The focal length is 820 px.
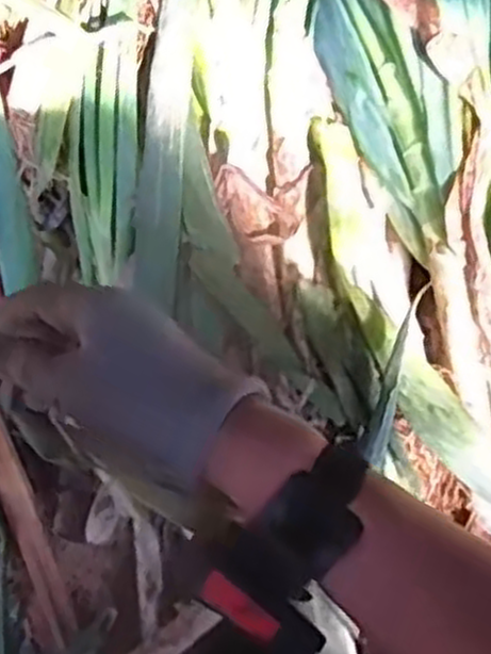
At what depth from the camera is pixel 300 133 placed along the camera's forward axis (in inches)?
24.94

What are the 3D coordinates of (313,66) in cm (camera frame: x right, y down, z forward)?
(5.6, -21.2, 65.6)

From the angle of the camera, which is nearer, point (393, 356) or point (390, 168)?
point (393, 356)

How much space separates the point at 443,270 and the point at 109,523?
0.316m

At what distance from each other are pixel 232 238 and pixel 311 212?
0.064m

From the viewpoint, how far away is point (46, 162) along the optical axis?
0.564 meters

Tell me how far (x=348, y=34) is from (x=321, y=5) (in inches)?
1.34

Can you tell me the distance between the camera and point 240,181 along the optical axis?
627mm

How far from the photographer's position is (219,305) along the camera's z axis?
1.975ft

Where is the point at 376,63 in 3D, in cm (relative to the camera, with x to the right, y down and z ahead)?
(10.3, -20.9, 64.3)

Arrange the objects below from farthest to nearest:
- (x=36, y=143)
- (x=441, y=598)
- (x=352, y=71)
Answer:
(x=352, y=71)
(x=36, y=143)
(x=441, y=598)

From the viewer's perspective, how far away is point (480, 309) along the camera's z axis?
2.006 feet

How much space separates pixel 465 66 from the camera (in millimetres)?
601

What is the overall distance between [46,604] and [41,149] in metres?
0.351

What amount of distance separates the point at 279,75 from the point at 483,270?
215 mm

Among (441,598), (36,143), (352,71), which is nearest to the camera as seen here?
(441,598)

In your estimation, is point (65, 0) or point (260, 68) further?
point (260, 68)

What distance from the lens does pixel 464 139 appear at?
60.3cm

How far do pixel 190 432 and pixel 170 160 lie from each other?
27.9 centimetres

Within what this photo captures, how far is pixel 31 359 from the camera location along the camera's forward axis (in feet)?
1.342

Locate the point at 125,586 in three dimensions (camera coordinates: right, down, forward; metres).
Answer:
(-0.094, 0.196, 0.651)

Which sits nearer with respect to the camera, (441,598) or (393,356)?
(441,598)

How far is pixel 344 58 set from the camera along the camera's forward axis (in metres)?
0.641
